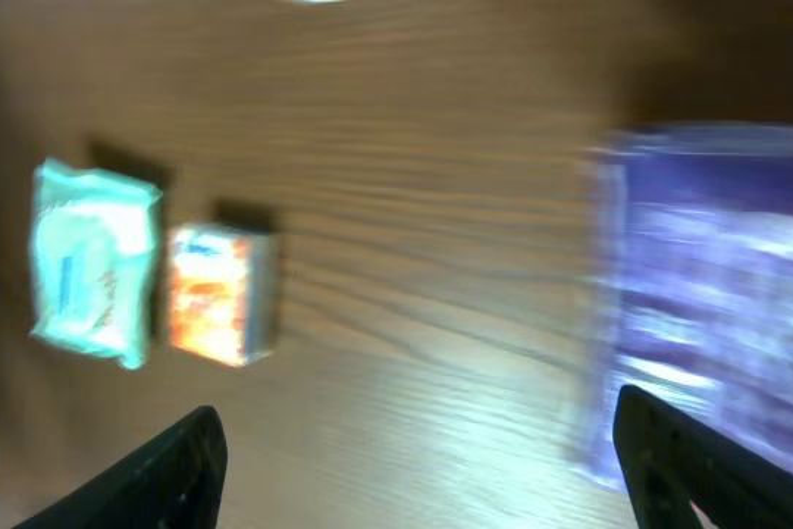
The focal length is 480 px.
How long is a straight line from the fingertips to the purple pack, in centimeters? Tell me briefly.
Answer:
Approximately 17.2 centimetres.
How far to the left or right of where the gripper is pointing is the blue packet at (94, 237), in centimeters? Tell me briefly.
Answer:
Maybe 19.4 centimetres to the left.
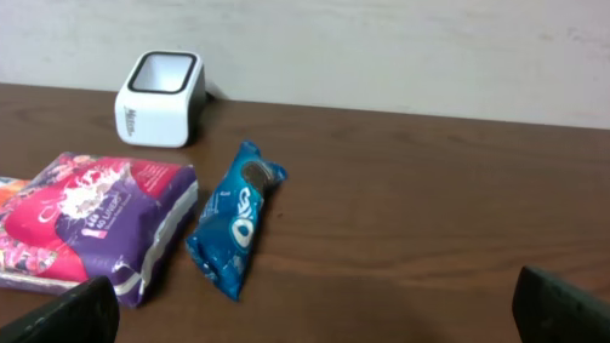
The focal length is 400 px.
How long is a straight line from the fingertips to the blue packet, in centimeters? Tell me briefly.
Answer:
Approximately 21.5 centimetres.
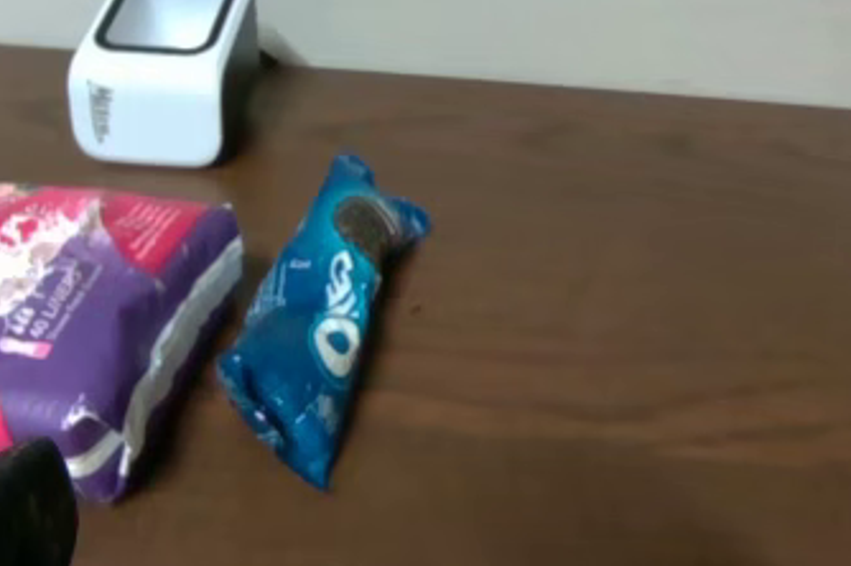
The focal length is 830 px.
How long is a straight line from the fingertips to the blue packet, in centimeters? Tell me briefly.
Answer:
Approximately 21.4 centimetres.
